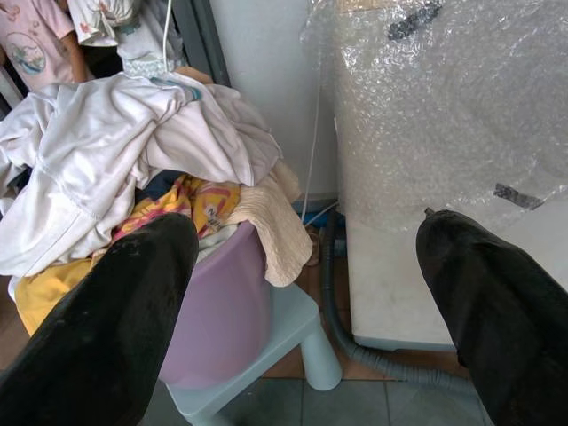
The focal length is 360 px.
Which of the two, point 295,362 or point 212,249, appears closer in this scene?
point 212,249

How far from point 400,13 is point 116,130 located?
32.2 cm

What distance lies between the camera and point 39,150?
0.376m

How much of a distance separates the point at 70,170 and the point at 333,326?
0.766m

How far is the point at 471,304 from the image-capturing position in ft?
0.247

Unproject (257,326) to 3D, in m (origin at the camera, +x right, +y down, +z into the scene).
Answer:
(-0.052, 0.191, 0.615)

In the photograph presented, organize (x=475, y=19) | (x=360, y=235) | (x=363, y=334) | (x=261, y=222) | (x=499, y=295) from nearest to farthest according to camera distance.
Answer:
(x=499, y=295) < (x=475, y=19) < (x=261, y=222) < (x=360, y=235) < (x=363, y=334)

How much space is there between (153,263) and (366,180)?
46.4 centimetres

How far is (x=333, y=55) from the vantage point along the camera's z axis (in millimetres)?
431

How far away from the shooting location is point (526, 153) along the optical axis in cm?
42.7

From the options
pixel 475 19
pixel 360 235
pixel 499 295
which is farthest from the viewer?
pixel 360 235

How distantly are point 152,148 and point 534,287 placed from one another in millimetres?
394

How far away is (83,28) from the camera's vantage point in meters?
1.089

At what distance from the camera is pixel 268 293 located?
1.944 ft

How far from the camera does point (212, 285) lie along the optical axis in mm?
425

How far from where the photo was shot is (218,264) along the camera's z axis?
413 millimetres

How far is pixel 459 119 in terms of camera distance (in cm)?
42.2

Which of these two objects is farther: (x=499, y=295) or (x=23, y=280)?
(x=23, y=280)

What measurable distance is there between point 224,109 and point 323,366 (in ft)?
2.055

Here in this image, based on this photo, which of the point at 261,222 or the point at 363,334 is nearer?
the point at 261,222

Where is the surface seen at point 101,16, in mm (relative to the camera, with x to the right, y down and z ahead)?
(-548, -577, 1063)

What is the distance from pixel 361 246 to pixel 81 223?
46.3cm

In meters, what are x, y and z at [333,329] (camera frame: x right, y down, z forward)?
(0.118, 0.308, 0.965)
